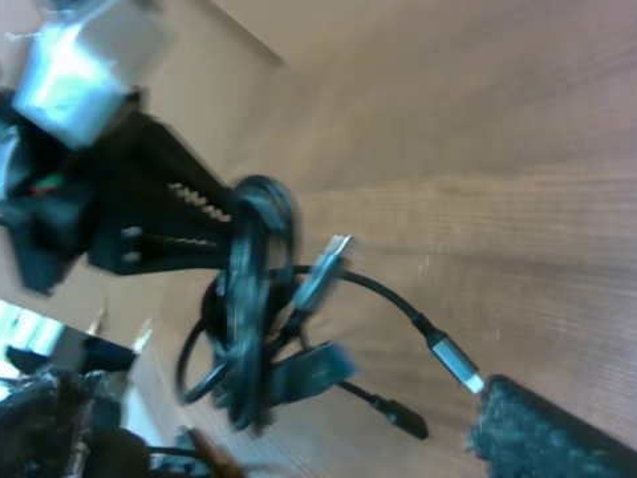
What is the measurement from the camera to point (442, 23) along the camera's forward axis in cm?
55.6

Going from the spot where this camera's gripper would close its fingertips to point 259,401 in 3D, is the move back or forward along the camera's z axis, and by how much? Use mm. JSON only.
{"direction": "forward", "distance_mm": 48}

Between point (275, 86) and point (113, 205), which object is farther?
point (275, 86)

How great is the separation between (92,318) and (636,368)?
2.996 ft

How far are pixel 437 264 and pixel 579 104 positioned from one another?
164 millimetres

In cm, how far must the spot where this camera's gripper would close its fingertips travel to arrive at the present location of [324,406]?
33.7

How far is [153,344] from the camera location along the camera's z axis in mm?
862

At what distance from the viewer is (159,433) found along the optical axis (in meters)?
0.654

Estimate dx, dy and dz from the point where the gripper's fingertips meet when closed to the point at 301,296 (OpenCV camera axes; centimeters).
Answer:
(0.2, -1.5, 4.9)

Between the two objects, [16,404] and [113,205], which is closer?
[16,404]

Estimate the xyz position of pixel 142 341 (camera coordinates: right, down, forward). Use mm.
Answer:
(-388, 227, 923)

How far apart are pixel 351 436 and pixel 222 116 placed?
2.768ft

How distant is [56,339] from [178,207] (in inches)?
54.36

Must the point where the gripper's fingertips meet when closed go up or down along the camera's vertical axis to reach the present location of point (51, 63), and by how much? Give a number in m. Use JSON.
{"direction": "up", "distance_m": 0.091}

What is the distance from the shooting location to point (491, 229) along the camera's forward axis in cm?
35.5

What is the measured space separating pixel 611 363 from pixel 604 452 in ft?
0.743

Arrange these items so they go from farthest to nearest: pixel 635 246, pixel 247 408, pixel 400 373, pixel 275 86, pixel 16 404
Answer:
pixel 275 86
pixel 400 373
pixel 635 246
pixel 247 408
pixel 16 404

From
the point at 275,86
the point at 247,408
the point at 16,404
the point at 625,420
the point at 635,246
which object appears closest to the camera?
the point at 16,404

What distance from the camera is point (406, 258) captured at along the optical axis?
1.360 feet

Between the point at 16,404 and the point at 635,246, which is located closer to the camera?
the point at 16,404

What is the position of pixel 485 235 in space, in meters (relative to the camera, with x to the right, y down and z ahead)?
(0.133, -0.003, 0.356)

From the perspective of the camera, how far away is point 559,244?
0.306m

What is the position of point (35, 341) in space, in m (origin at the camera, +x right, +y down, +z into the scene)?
(-0.885, 0.322, 1.276)

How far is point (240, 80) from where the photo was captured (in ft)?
3.426

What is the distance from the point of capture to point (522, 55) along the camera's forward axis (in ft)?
1.366

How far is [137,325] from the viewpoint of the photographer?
3.033 feet

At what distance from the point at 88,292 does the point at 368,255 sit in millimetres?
682
